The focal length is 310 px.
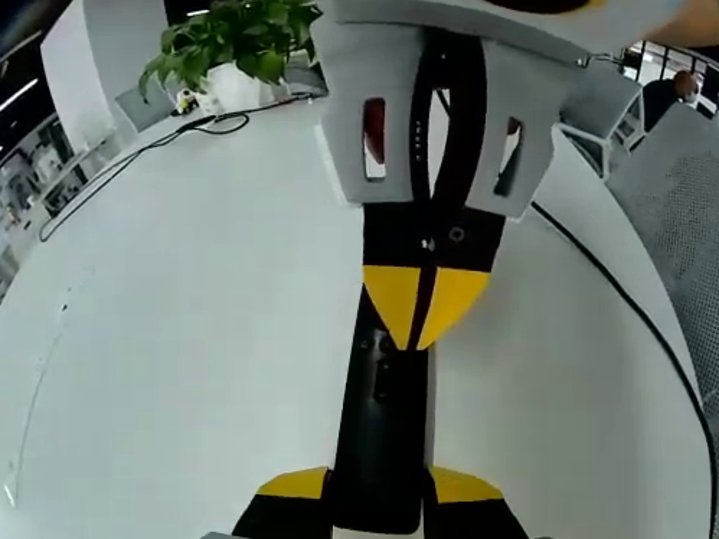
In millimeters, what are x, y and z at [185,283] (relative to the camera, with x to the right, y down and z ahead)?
(-139, 6, 215)

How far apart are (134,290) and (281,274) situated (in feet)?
0.50

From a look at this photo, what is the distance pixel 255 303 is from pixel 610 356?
22.8 centimetres

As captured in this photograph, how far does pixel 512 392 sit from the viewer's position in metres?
0.13

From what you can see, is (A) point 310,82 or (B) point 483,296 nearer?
(B) point 483,296

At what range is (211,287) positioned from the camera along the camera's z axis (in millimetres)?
206

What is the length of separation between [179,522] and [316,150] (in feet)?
1.20

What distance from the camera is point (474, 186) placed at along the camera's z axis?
0.300 feet

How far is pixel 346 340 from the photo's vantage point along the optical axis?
0.536 feet

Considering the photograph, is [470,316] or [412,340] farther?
[470,316]

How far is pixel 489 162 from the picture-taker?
0.286ft

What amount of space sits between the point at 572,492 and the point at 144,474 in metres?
0.23

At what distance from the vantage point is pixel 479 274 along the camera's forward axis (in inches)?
4.12

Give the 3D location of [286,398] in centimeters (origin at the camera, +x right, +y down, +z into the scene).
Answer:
(-3.9, 6.5, 14.4)

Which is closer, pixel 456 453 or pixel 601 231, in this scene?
pixel 456 453

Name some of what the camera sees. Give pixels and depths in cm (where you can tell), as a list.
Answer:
- white table (164,381): 15.7 cm
- black remote control (381,424): 11.5 cm
- potted plant (234,38)

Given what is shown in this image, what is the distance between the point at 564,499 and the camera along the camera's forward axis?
8.7 centimetres

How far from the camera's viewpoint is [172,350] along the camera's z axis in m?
0.17
